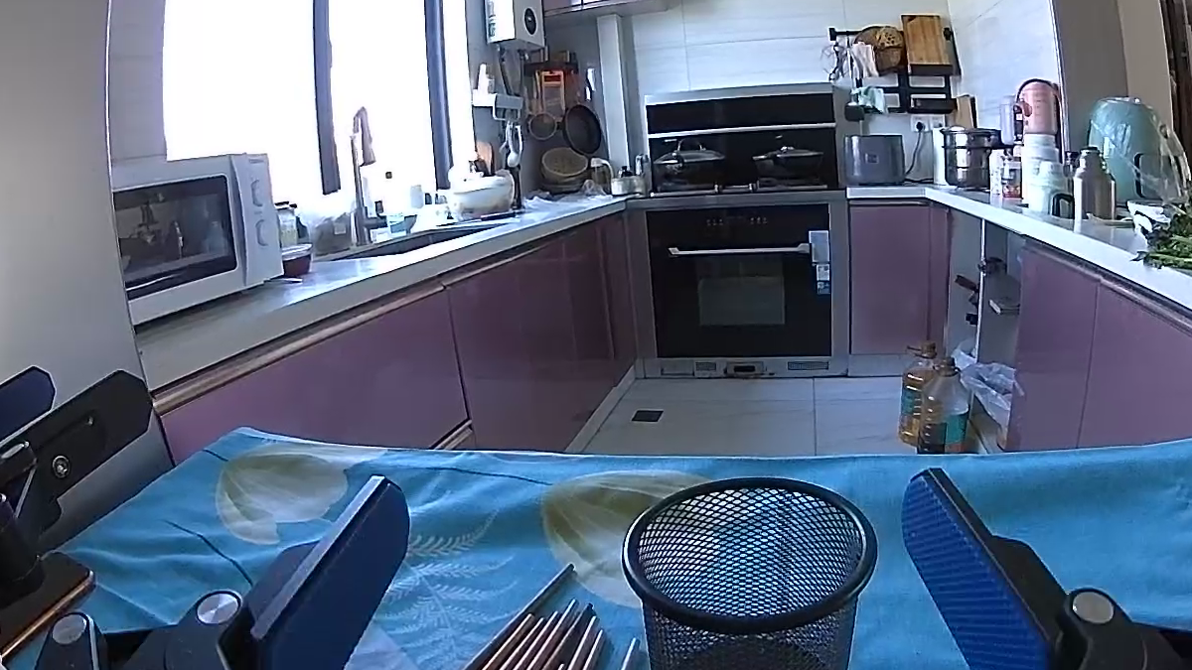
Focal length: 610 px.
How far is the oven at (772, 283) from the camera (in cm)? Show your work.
Real size ≈ 80.9 cm
Edges: (645, 285), (844, 283)
Apparent size = sqrt((844 - 645)^2 + (285 - 283)^2) = 199 px
Distance from the camera = focal length * real size / apparent size = 610 * 80.9 / 199 = 248.0 cm
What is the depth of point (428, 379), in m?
1.13
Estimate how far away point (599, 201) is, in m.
2.31
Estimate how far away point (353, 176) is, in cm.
147.4
